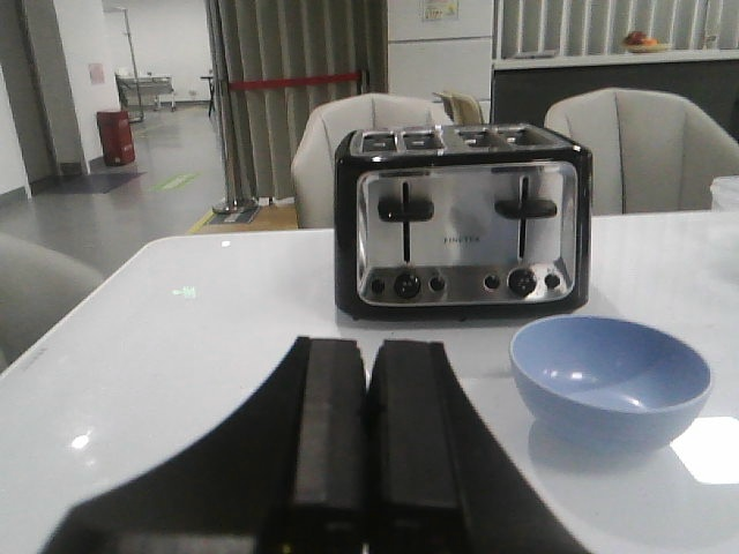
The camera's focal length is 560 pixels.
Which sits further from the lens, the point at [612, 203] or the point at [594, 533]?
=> The point at [612, 203].
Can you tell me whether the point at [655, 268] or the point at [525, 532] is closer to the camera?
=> The point at [525, 532].
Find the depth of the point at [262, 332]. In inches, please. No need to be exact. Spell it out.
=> Twenty-four inches.
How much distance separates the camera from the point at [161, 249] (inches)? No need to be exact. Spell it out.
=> Thirty-five inches.
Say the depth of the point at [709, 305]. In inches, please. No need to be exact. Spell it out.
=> Twenty-four inches.
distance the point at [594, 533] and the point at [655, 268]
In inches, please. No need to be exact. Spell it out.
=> Nineteen inches.
